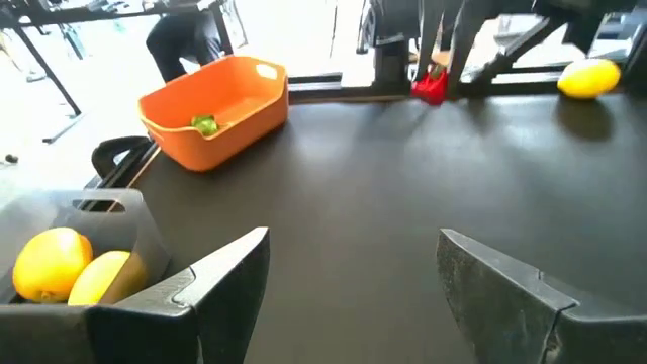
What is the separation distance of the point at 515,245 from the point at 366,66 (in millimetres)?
396

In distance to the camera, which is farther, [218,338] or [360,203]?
[360,203]

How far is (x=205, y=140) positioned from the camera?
0.401 m

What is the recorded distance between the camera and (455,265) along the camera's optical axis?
0.092 meters

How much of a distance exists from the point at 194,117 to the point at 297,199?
0.242m

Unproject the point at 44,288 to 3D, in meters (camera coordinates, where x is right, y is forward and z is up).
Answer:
(-0.242, 0.278, -0.089)

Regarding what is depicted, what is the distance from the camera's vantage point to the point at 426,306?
0.271m

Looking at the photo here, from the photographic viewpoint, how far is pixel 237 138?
0.437 m

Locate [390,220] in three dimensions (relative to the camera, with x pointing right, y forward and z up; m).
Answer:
(0.067, 0.342, -0.037)

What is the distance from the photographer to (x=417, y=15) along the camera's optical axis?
45.8 cm

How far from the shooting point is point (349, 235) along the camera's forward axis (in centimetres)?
33.5

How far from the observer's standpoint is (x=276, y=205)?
1.241 ft

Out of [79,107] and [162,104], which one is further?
[79,107]

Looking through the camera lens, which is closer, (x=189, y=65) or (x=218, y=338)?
(x=218, y=338)

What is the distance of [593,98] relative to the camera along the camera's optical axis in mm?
461

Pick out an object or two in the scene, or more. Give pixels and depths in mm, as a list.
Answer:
- orange basket (215,109): 537 mm

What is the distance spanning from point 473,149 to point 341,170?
0.170 m

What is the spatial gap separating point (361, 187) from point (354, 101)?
0.659ft
